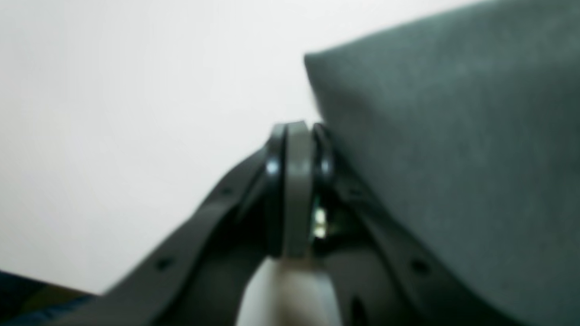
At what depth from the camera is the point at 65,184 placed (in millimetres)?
145

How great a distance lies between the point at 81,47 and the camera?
0.124m

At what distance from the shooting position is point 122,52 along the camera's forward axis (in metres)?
0.121

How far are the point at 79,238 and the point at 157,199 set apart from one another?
0.051 m

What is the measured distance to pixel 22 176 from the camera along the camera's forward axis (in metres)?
0.150

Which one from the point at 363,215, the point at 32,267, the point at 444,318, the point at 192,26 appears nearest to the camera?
the point at 444,318

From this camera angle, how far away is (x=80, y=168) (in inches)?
5.53

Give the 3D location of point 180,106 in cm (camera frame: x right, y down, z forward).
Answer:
(-4.1, -2.1, 12.1)

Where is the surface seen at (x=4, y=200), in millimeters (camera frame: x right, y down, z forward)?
(-140, 18, 157)

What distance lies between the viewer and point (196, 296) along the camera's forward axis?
0.061 metres

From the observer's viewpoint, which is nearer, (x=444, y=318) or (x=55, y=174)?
(x=444, y=318)

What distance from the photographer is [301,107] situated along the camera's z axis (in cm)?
11.0

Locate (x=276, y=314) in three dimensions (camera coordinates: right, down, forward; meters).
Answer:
(-0.006, 0.064, 0.136)

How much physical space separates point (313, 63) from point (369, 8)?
2.4 cm

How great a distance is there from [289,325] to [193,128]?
91 mm

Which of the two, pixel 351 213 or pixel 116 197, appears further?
pixel 116 197

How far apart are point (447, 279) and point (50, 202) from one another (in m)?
0.168

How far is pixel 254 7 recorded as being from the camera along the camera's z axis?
4.13 inches

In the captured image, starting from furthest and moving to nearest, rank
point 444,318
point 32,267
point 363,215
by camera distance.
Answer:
point 32,267 > point 363,215 > point 444,318

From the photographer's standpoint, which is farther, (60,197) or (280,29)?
(60,197)

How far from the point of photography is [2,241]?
0.166 meters

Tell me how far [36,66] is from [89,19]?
34mm

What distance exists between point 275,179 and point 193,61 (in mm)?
56
